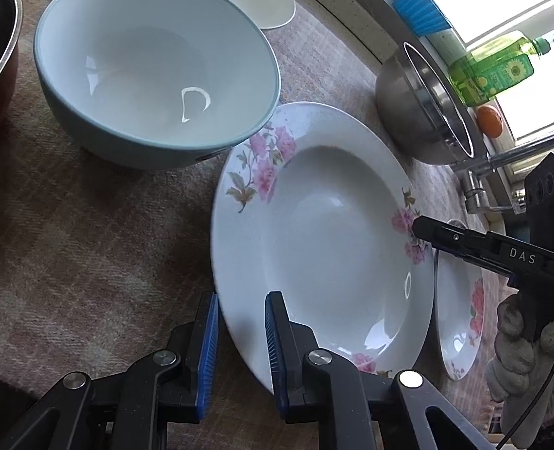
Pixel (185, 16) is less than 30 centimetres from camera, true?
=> yep
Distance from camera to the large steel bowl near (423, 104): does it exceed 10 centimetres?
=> yep
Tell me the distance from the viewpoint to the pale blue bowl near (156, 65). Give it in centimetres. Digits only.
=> 12.8
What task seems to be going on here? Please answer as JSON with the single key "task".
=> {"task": "handling dishes near a sink"}
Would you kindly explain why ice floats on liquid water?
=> Ice floats because it is less dense than liquid water.
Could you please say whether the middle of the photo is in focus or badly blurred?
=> In focus
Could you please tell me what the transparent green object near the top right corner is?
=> It is a green plastic bottle.
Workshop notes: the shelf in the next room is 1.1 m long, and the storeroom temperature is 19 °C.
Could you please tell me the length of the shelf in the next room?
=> 1.1 m
